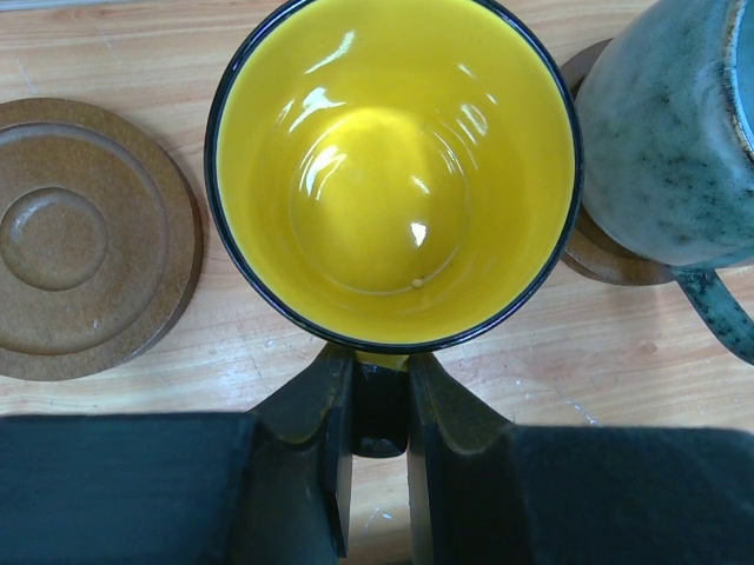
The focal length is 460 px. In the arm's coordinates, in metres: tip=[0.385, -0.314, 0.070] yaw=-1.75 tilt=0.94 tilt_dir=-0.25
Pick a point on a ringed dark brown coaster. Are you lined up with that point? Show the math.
Ringed dark brown coaster: at (100, 223)
Going straight down, the gripper lands at: (381, 343)
Gap right in the picture ≈ -0.110 m
Gap up in the picture ≈ 0.043 m
Picture right, in the arm's axes = (cos(yaw), sin(yaw)) = (cos(-1.75), sin(-1.75)) = (-0.178, -0.984)
Picture up, in the arm's axes = (-sin(yaw), cos(yaw)) = (0.984, -0.178)
Move = gap right × picture right + gap up × picture up = -0.110 × (-0.178, -0.984) + 0.043 × (0.984, -0.178) = (0.062, 0.101) m
New position = tip + move = (0.385, -0.314) + (0.062, 0.101) = (0.447, -0.213) m
Distance to move = √(0.062² + 0.101²) = 0.119 m
Lined up (within 0.02 m)? 0.119 ≥ 0.02, so no
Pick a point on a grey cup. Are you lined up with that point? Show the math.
Grey cup: at (666, 99)
Going straight down, the gripper lands at: (381, 343)
Gap right in the picture ≈ 0.073 m
Gap up in the picture ≈ 0.070 m
Picture right, in the arm's axes = (cos(yaw), sin(yaw)) = (cos(-1.75), sin(-1.75)) = (-0.178, -0.984)
Picture up, in the arm's axes = (-sin(yaw), cos(yaw)) = (0.984, -0.178)
Move = gap right × picture right + gap up × picture up = 0.073 × (-0.178, -0.984) + 0.070 × (0.984, -0.178) = (0.056, -0.084) m
New position = tip + move = (0.385, -0.314) + (0.056, -0.084) = (0.441, -0.398) m
Distance to move = √(0.056² + (-0.084)²) = 0.101 m
Lined up (within 0.02 m)? 0.101 ≥ 0.02, so no
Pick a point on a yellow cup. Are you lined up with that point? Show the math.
Yellow cup: at (394, 146)
Going straight down, the gripper lands at: (381, 343)
Gap right in the picture ≈ 0.000 m
Gap up in the picture ≈ 0.059 m
Picture right, in the arm's axes = (cos(yaw), sin(yaw)) = (cos(-1.75), sin(-1.75)) = (-0.178, -0.984)
Picture up, in the arm's axes = (-sin(yaw), cos(yaw)) = (0.984, -0.178)
Move = gap right × picture right + gap up × picture up = 0.000 × (-0.178, -0.984) + 0.059 × (0.984, -0.178) = (0.058, -0.011) m
New position = tip + move = (0.385, -0.314) + (0.058, -0.011) = (0.443, -0.325) m
Distance to move = √(0.058² + (-0.011)²) = 0.059 m
Lined up (within 0.02 m)? 0.059 ≥ 0.02, so no
